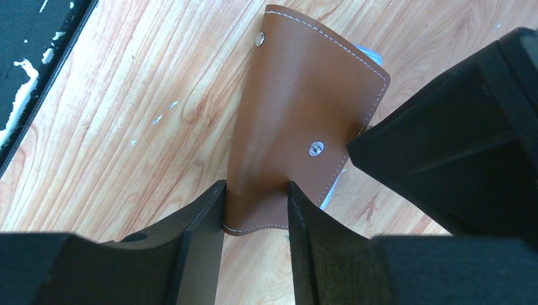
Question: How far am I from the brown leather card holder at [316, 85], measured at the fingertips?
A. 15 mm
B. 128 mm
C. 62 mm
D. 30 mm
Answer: C. 62 mm

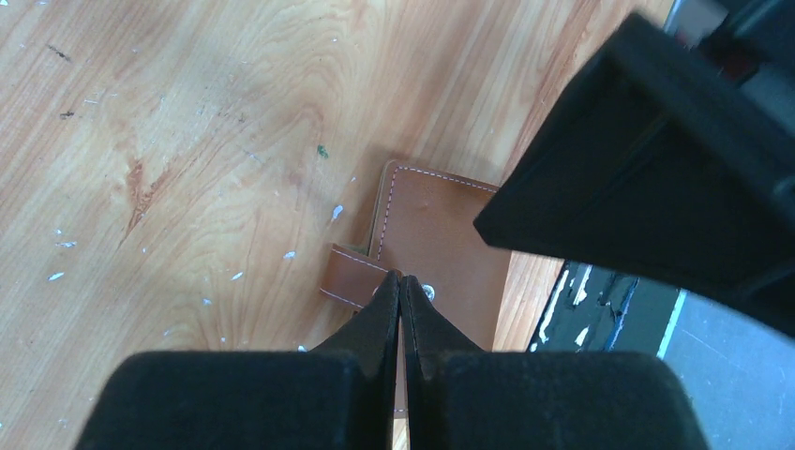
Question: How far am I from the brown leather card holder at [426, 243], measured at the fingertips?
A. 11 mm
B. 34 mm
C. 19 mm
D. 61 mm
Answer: B. 34 mm

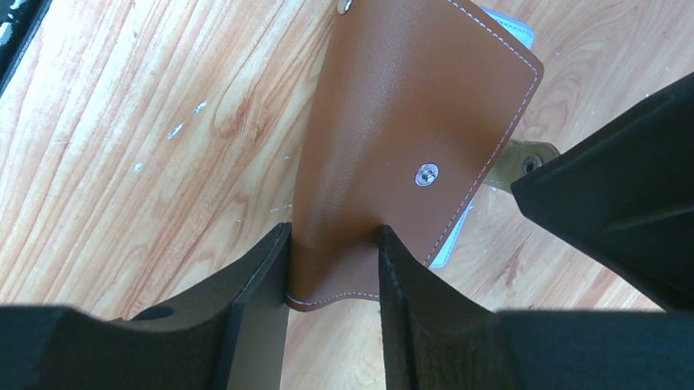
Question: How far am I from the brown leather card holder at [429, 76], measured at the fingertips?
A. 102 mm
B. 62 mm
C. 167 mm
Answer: B. 62 mm

